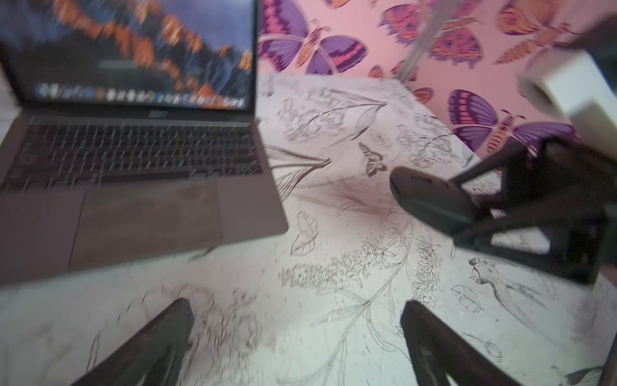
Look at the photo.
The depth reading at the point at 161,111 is 333 millimetres.
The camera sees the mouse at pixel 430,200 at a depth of 176 millimetres.
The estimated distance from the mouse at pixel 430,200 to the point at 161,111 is 374 millimetres.
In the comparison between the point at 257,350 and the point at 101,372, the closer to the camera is the point at 101,372.
